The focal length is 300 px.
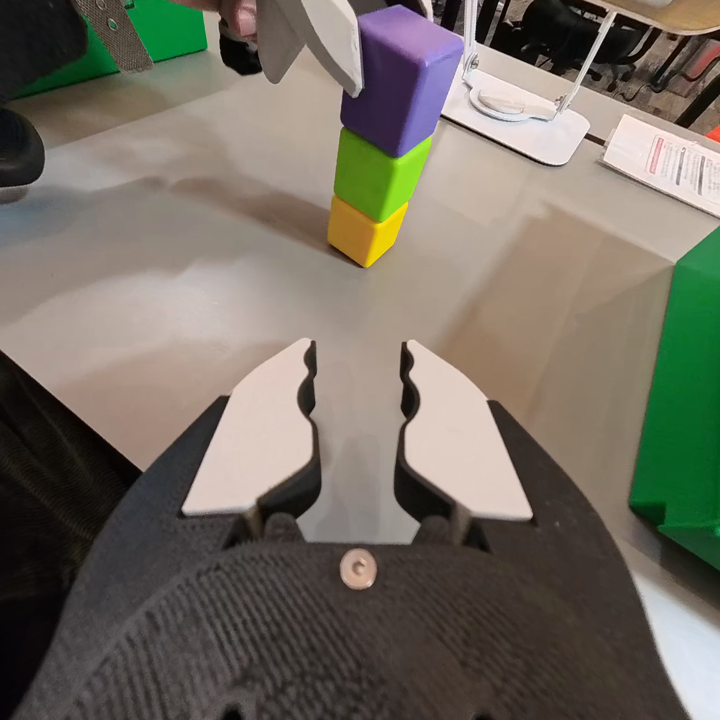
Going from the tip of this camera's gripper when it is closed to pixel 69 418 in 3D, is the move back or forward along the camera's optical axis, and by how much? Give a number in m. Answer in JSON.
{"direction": "forward", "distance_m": 0.019}

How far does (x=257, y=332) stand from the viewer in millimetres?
199

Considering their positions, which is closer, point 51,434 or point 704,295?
point 51,434

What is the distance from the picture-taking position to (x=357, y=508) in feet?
0.516

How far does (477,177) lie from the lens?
0.320m

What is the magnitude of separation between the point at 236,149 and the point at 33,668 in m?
0.371

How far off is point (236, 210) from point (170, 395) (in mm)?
164

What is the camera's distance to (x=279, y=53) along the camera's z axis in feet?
0.494

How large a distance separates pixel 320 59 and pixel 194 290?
14.8 cm

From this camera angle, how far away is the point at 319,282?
0.225 metres

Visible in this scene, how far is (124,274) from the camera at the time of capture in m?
0.206

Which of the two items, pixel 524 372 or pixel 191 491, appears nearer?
pixel 191 491

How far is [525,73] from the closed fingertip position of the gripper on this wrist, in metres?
0.612

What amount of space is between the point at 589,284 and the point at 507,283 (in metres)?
0.080

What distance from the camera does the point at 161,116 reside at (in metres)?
0.297

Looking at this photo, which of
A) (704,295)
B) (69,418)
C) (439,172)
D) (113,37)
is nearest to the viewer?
(69,418)

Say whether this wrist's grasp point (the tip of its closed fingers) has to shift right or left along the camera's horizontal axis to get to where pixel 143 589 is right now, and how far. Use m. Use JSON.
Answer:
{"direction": "left", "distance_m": 0.036}

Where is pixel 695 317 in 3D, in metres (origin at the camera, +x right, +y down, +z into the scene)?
(0.239, -0.030, 0.216)

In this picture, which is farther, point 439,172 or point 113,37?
point 439,172

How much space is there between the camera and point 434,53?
130mm

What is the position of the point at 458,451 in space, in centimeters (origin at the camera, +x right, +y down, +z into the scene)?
(2.5, 2.3, 7.7)

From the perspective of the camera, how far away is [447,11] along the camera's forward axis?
4.924 ft

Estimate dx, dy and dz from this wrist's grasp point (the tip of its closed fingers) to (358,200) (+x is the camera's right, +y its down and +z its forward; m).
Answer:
(-0.001, -0.095, 0.048)

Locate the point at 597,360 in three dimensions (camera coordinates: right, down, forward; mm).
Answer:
(177, 0, 225)

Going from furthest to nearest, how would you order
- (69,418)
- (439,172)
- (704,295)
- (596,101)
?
1. (596,101)
2. (439,172)
3. (704,295)
4. (69,418)

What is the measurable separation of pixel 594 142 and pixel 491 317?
0.368 m

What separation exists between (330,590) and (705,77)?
4.924m
